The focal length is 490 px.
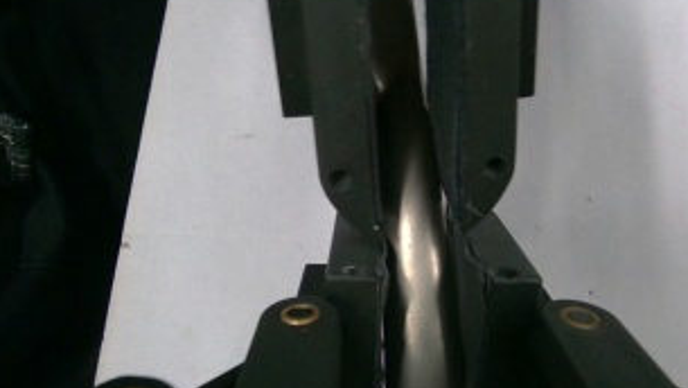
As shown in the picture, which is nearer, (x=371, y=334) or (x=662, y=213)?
(x=371, y=334)

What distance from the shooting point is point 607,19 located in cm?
15.4

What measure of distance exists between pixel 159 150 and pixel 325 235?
5.6 centimetres

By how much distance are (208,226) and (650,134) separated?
0.434ft

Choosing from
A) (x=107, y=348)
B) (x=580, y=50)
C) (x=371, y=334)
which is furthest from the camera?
(x=580, y=50)

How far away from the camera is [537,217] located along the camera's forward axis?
5.38 inches

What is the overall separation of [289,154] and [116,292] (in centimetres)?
6.1

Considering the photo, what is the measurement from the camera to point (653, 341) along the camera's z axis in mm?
126

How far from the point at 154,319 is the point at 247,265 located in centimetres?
2.8

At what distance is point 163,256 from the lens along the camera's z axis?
136 mm

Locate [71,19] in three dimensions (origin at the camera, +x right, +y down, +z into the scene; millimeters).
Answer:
(-128, -82, 235)

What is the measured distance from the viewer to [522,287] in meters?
0.07

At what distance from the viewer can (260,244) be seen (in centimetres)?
13.7

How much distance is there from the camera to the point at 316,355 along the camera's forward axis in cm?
6.0

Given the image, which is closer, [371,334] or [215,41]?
[371,334]

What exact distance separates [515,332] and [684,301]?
0.294 ft

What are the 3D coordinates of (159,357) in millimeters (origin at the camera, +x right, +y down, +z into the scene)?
(-48, 43, 129)

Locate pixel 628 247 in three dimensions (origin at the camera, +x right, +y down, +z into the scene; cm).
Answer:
(8.0, 1.5, 13.3)

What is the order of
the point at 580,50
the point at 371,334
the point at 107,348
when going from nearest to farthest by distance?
the point at 371,334 → the point at 107,348 → the point at 580,50

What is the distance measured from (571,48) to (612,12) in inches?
0.79

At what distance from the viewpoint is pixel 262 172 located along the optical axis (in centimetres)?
14.3

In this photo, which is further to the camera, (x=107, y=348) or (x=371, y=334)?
(x=107, y=348)

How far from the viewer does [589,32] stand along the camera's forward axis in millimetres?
153
